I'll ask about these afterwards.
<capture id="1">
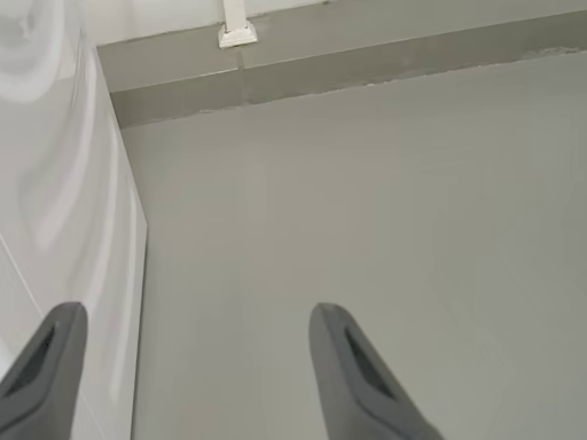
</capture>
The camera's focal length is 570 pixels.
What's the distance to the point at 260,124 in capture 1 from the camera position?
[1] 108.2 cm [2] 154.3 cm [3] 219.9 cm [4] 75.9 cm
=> [1]
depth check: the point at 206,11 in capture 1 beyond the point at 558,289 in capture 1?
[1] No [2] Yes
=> [2]
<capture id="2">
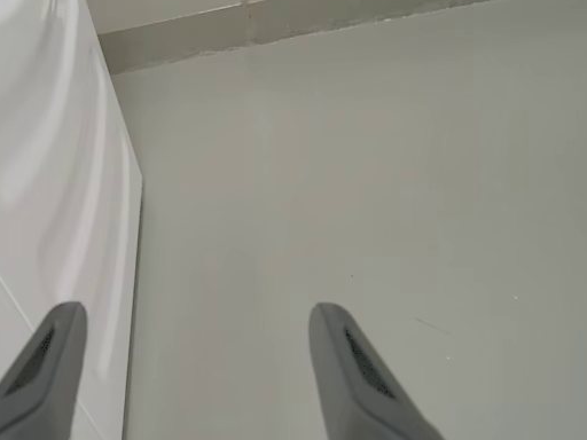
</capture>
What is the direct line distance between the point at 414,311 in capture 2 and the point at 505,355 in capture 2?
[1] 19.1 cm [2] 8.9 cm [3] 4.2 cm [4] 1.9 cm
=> [2]
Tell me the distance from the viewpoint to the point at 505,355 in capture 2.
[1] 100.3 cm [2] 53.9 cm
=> [2]
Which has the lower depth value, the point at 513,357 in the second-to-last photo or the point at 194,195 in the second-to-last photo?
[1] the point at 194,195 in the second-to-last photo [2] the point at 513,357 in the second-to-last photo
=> [2]
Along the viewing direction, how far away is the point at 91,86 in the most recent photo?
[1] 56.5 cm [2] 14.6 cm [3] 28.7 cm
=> [1]
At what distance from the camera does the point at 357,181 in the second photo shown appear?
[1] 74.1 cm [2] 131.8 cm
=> [1]
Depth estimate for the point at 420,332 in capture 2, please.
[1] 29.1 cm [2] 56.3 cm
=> [2]
